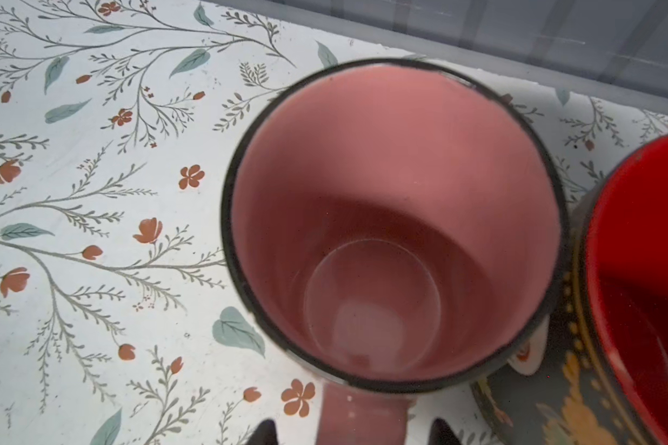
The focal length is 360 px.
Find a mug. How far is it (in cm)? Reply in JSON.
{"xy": [399, 152], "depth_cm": 12.3}
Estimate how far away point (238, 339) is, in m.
0.191
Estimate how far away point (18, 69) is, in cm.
26.5
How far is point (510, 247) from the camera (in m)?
0.104
